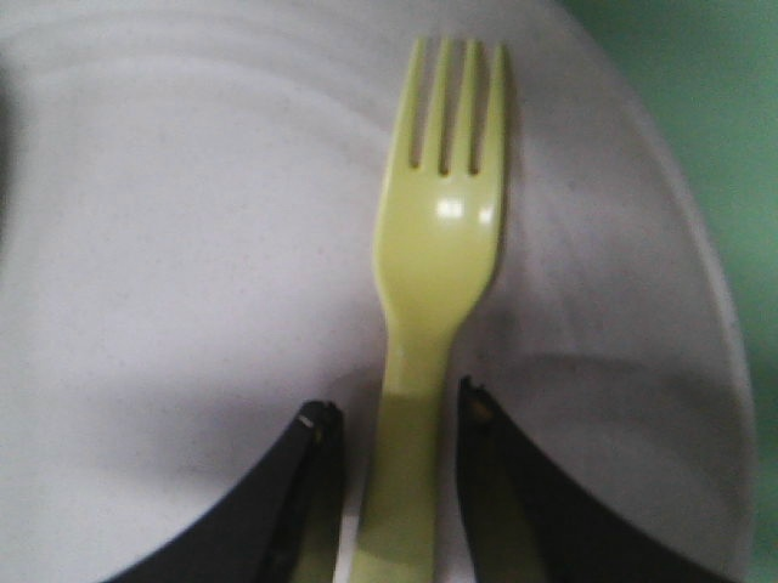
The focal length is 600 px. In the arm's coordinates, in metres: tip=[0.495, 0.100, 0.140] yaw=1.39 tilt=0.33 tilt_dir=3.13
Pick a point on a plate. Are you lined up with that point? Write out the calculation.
Plate: at (196, 148)
Where the gripper would land: (401, 437)
Gap right in the image ~ -0.041 m
Gap up in the image ~ 0.060 m
Image right, in the arm's axes = (cos(yaw), sin(yaw)) = (cos(1.39), sin(1.39)) = (0.180, 0.984)
Image up, in the arm's axes = (-sin(yaw), cos(yaw)) = (-0.984, 0.180)
Move = gap right * image right + gap up * image up = -0.041 * (0.180, 0.984) + 0.060 * (-0.984, 0.180) = (-0.066, -0.030) m
Target = tip + move = (0.495, 0.100) + (-0.066, -0.030) = (0.429, 0.070) m
Length of the move = sqrt((-0.066)**2 + (-0.030)**2) = 0.072 m
Lined up (within 0.02 m)? 0.072 >= 0.02, so no
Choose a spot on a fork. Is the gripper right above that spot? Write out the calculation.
Fork: at (439, 224)
Where the gripper would land: (401, 437)
Gap right in the image ~ 0.009 m
Gap up in the image ~ 0.042 m
Image right, in the arm's axes = (cos(yaw), sin(yaw)) = (cos(1.39), sin(1.39)) = (0.180, 0.984)
Image up, in the arm's axes = (-sin(yaw), cos(yaw)) = (-0.984, 0.180)
Move = gap right * image right + gap up * image up = 0.009 * (0.180, 0.984) + 0.042 * (-0.984, 0.180) = (-0.040, 0.016) m
Target = tip + move = (0.495, 0.100) + (-0.040, 0.016) = (0.455, 0.116) m
Length of the move = sqrt((-0.040)**2 + 0.016**2) = 0.043 m
Lined up (within 0.02 m)? 0.043 >= 0.02, so no
